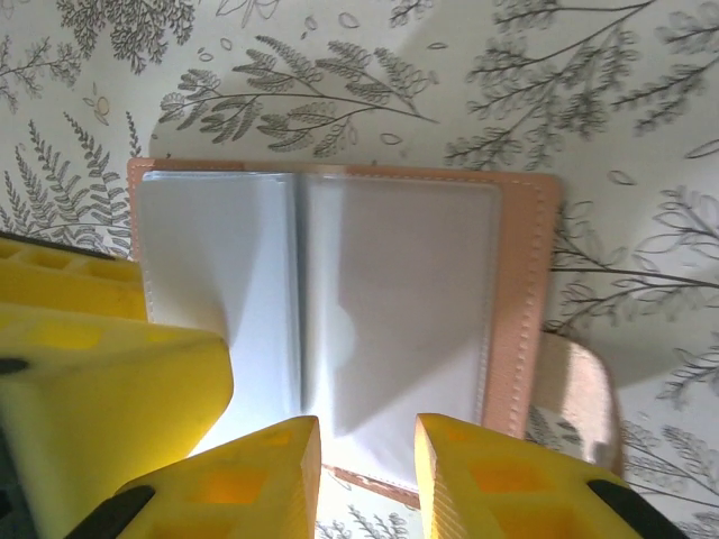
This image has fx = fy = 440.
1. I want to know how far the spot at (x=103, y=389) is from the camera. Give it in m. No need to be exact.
approx. 0.06 m
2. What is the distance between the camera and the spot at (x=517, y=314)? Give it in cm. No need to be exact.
approx. 11 cm
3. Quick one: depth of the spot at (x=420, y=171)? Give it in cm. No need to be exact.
approx. 12 cm
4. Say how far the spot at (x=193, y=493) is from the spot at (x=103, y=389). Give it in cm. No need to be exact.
approx. 2 cm
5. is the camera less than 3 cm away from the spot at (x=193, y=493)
nope
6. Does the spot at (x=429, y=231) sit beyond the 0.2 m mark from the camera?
nope
